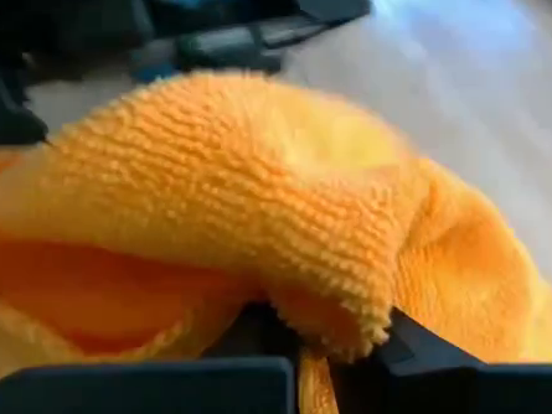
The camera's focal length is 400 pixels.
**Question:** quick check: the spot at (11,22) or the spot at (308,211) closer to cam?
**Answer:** The spot at (308,211).

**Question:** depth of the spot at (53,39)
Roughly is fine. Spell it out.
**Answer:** Twelve centimetres.

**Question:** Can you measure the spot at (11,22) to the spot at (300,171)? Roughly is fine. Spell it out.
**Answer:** Ten centimetres.

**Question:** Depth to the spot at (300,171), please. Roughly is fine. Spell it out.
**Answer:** Eight centimetres.

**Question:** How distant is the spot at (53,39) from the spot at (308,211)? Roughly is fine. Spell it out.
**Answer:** Ten centimetres.

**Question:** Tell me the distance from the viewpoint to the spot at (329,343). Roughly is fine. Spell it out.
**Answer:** Seven centimetres.

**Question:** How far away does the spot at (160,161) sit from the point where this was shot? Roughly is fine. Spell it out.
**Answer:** Eight centimetres.

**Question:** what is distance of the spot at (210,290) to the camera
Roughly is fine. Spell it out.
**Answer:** Eight centimetres.

